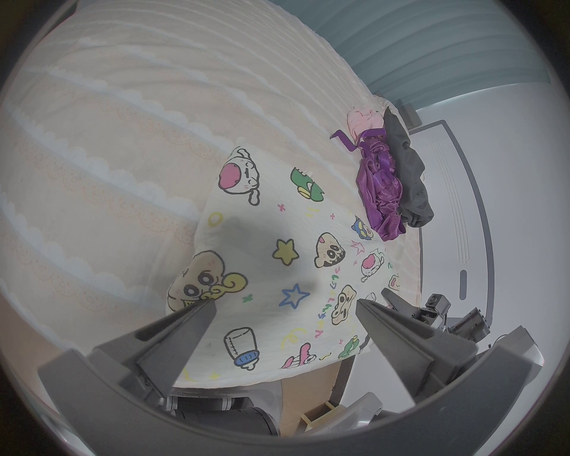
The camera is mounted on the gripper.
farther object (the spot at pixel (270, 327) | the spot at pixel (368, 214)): spot at pixel (368, 214)
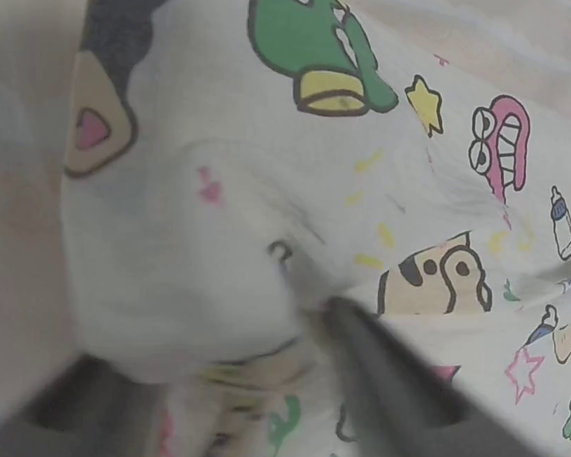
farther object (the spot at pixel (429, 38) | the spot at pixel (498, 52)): spot at pixel (498, 52)
